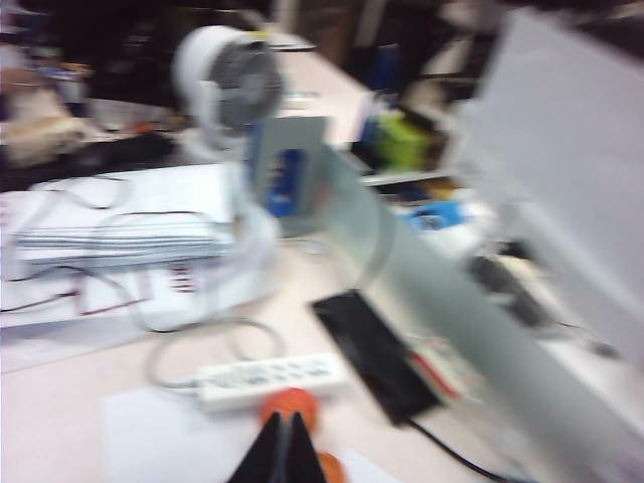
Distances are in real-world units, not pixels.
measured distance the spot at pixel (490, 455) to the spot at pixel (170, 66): 111.5 cm
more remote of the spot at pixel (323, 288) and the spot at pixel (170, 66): The spot at pixel (170, 66)
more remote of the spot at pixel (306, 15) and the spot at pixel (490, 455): The spot at pixel (306, 15)
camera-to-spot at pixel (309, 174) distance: 93.7 cm
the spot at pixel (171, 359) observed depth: 65.9 cm
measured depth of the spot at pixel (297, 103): 147.8 cm
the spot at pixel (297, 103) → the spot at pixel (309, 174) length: 62.5 cm
